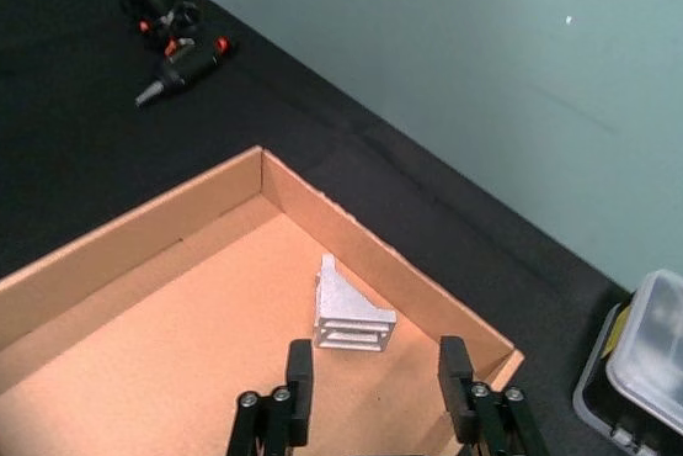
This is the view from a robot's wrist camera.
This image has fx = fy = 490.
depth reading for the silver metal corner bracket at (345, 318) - 0.248 meters
